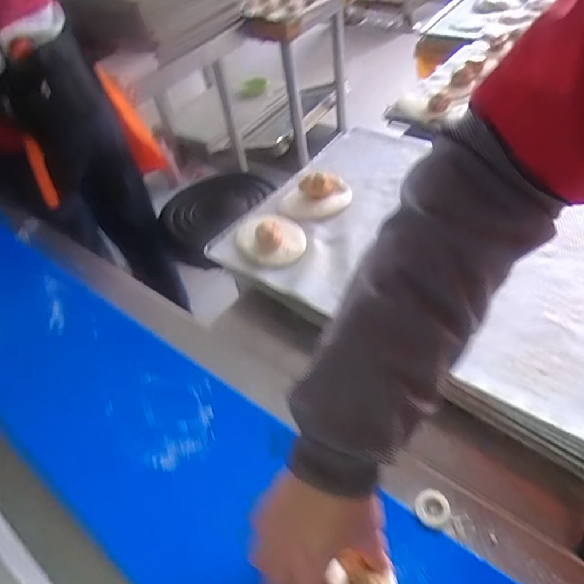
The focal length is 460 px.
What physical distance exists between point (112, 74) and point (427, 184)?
128.9cm

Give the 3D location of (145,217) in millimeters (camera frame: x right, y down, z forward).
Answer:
(-407, -207, 1267)

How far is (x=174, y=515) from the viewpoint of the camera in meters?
0.45

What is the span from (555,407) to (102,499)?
45.6 centimetres

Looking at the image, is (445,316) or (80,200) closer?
(445,316)

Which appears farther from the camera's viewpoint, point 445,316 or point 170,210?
point 170,210

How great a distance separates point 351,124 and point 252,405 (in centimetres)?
198.5

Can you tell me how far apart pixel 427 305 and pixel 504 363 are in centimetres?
23.0

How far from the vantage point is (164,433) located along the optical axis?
0.51m

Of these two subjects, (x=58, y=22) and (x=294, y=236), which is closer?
(x=294, y=236)

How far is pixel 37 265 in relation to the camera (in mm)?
742

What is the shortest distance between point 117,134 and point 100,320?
662mm

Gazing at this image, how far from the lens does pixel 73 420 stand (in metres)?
0.53

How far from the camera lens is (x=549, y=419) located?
438mm

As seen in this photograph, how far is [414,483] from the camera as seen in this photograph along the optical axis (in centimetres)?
43.3

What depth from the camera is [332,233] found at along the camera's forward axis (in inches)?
26.05

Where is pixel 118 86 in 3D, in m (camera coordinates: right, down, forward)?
(-0.532, -0.632, 1.406)

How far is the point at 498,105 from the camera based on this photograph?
0.29 meters

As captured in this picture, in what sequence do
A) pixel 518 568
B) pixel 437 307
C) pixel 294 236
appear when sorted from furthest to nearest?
pixel 294 236, pixel 518 568, pixel 437 307

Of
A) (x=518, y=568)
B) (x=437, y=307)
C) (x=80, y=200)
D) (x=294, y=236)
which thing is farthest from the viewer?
(x=80, y=200)

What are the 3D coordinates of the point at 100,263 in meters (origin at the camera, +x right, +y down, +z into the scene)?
(-0.302, -0.046, 0.722)

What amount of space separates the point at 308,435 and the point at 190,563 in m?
0.21

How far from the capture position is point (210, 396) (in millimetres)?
531
